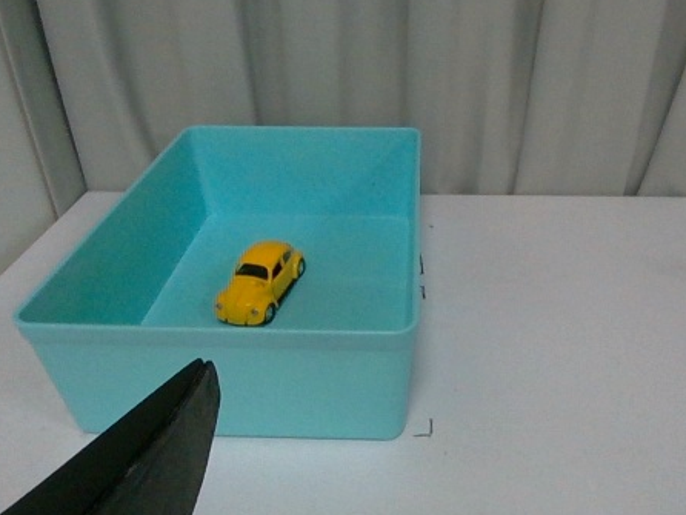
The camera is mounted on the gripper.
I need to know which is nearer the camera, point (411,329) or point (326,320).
Point (411,329)
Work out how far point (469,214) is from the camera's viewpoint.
67.5 centimeters
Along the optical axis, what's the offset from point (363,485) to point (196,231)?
25.2 centimeters
